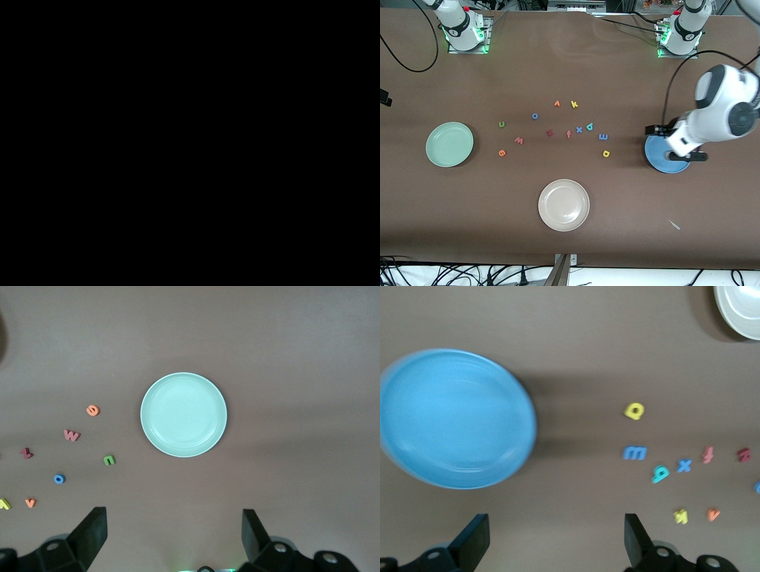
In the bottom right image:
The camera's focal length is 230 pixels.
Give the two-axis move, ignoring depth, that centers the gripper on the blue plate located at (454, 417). 152 mm to the left; 67 mm up.
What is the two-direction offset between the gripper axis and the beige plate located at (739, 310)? 249 mm to the right; 219 mm up.
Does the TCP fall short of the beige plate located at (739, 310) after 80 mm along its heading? Yes.
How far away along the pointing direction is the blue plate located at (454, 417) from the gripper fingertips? Roughly 159 mm.
